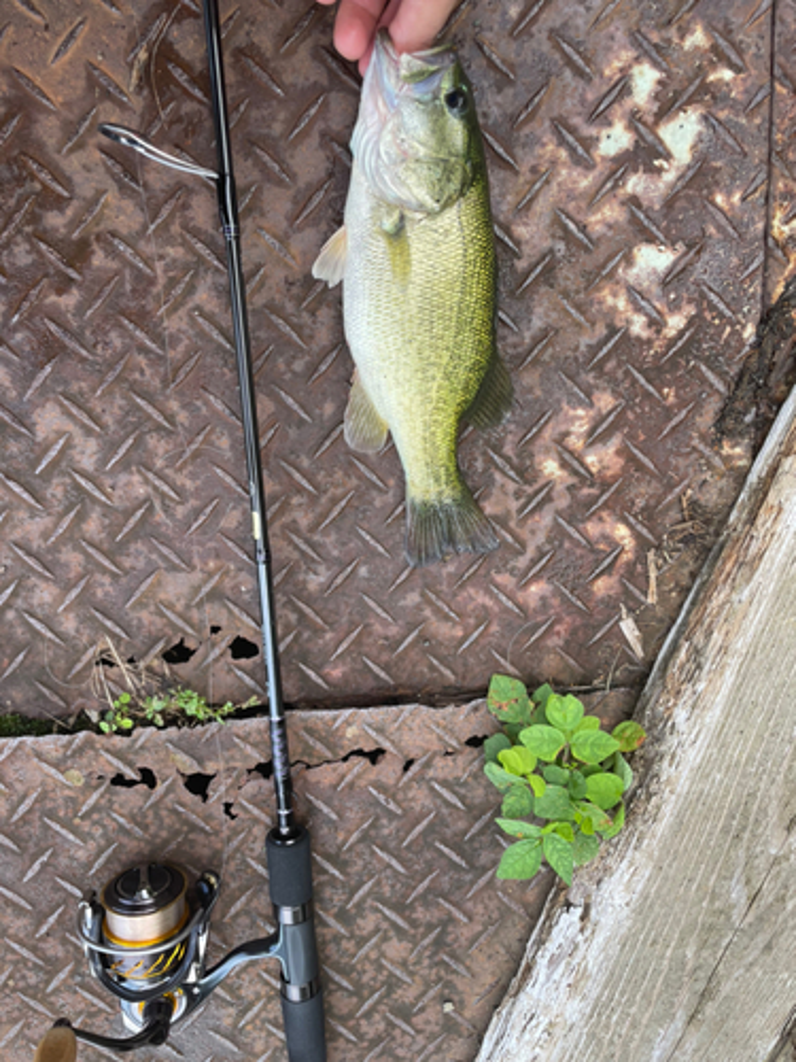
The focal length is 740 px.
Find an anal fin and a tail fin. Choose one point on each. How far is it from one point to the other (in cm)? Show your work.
Anal fin: pixel (364, 421), depth ≈ 38.0 cm
Tail fin: pixel (446, 529), depth ≈ 38.2 cm
Difference in the image plane ≈ 7.0 cm
Depth difference = 38.2 - 38.0 = 0.2 cm
Total distance = √(difference in the image plane² + depth difference²) = √(7.0² + 0.2²) = 7.0 cm
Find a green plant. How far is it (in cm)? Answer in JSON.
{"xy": [555, 778], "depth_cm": 39.4}
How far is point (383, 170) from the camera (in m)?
0.323
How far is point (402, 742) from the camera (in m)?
0.415
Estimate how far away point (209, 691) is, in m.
0.408
